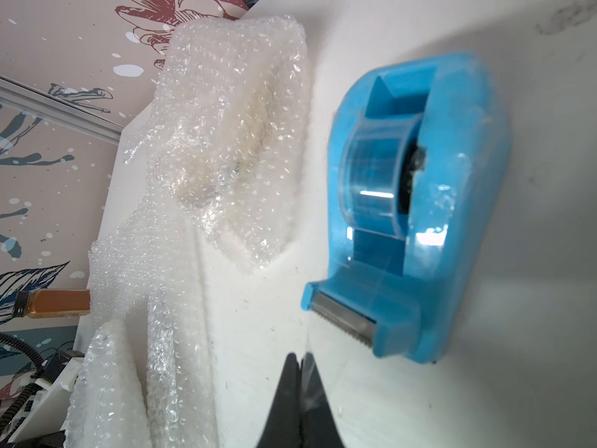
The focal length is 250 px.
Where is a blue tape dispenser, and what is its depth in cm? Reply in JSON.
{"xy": [428, 195], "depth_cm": 7.9}
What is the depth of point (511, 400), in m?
0.08
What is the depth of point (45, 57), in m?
0.45
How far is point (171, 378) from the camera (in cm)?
19.4
